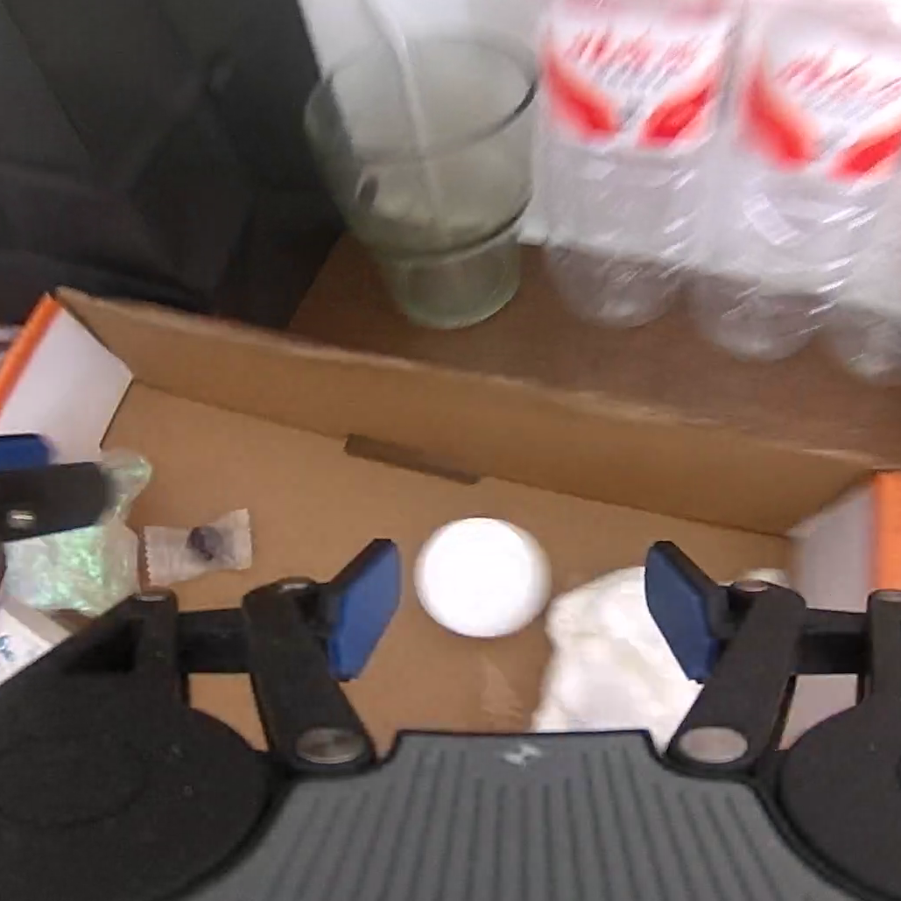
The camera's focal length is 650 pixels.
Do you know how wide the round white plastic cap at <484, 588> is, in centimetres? The round white plastic cap at <484, 588>: about 4.7 cm.
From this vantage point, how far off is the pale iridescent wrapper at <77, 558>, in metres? It's about 0.188 m away.
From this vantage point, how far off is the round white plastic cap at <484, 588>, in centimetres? Depth: 21.4 cm.
